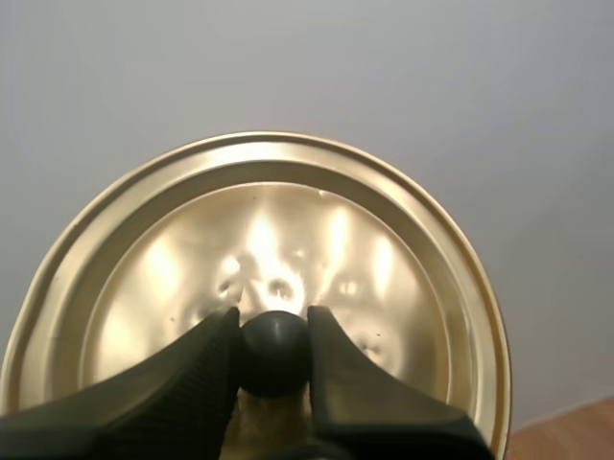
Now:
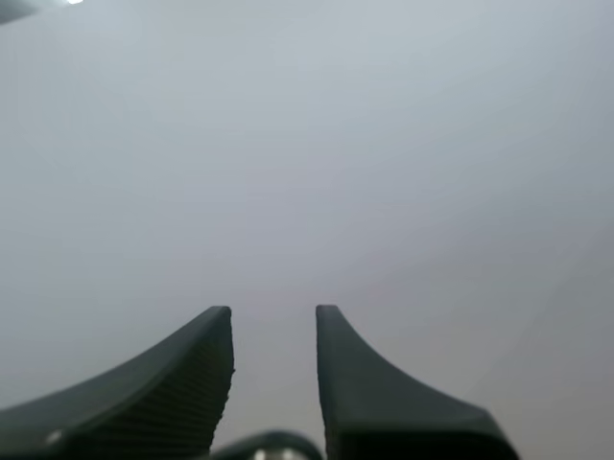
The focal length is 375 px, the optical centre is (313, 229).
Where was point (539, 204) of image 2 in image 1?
[517, 163]
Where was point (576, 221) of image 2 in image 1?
[551, 184]
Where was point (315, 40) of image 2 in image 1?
out of view
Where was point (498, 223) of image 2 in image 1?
[471, 184]
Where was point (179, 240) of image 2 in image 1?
[71, 197]
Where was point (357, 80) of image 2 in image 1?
out of view
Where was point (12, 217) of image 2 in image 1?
out of view
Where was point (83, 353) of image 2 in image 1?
out of view
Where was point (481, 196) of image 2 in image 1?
[455, 152]
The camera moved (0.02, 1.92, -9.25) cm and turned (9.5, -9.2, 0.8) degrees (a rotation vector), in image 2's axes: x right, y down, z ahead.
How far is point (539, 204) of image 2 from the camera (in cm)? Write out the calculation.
Same point in image 1: (517, 163)
Lens distortion: small
Corrected for the turn = (517, 163) rotated by (-9.5, 9.2, -0.8) degrees = (598, 219)
Parallax in x = 598 - 539 = 59 px
Pixels from centre = 598 - 313 = 285 px
Depth = (focal length × move right - pixels from centre × move ahead) / parallax = (375 × 0.02 - 285 × (-9.25)) / 59 = (7.5 - (-2636.25)) / 59 = 2643.75 / 59 = 44.8 cm
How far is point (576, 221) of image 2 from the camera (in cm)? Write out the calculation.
Same point in image 1: (551, 184)
Lens distortion: small
Corrected for the turn = (551, 184) rotated by (-9.5, 9.2, -0.8) degrees = (643, 241)
Parallax in x = 643 - 576 = 67 px
Pixels from centre = 643 - 313 = 330 px
Depth = (focal length × move right - pixels from centre × move ahead) / parallax = (375 × 0.02 - 330 × (-9.25)) / 67 = (7.5 - (-3052.5)) / 67 = 3060 / 67 = 45.7 cm
